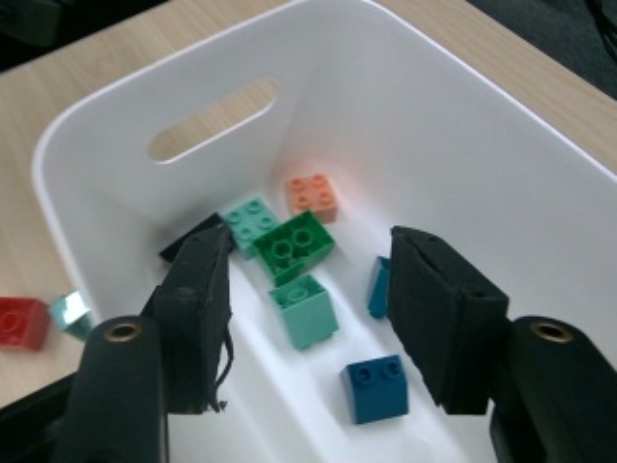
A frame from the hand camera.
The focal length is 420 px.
[request] Is it more than 5.6 cm from the camera to the spot at pixel (465, 276)? Yes or no?
[reply] yes
[request] Which of these is closer to the viewer: the spot at pixel (442, 433) or the spot at pixel (97, 112)?
[reply] the spot at pixel (97, 112)
[request] How far does the camera sit from the spot at pixel (93, 137)? I need it in cm.
[reply] roughly 18.5 cm
[request] Where along the depth axis is the spot at pixel (427, 151), counting from the camera? I need it in cm.
[reply] roughly 23.7 cm
